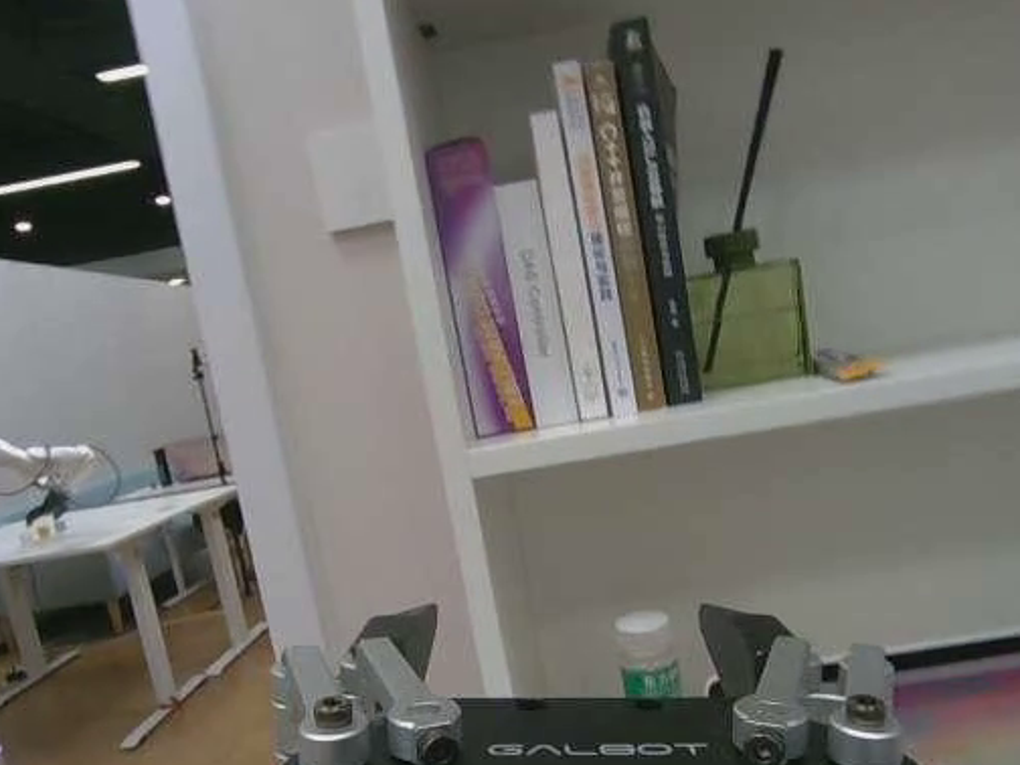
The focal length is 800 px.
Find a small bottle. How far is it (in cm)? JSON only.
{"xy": [652, 672], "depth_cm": 54.5}
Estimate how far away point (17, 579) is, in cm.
347.0
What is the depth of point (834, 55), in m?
0.691
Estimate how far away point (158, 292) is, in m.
5.934
